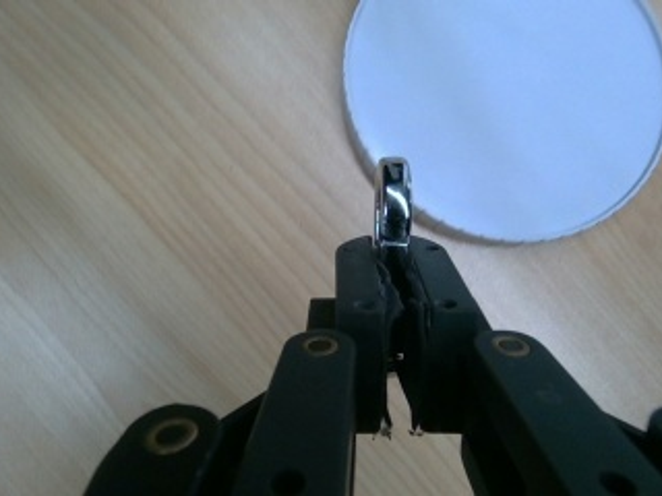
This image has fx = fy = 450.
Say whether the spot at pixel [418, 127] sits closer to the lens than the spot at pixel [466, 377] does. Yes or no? No.
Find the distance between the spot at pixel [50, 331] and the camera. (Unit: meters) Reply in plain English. Close to 0.217 metres.
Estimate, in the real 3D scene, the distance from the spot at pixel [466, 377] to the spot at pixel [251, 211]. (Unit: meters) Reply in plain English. 0.166 metres or so.
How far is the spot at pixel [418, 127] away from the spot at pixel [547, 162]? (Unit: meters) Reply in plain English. Approximately 0.066 metres.
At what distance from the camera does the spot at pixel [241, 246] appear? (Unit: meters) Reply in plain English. It's roughly 0.223 metres from the lens.
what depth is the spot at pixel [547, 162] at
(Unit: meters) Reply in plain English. Depth: 0.216 metres.
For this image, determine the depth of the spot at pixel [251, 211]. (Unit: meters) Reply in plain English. 0.225 metres or so.
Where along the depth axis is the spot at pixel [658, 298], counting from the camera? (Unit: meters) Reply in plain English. Roughly 0.222 metres from the viewpoint.
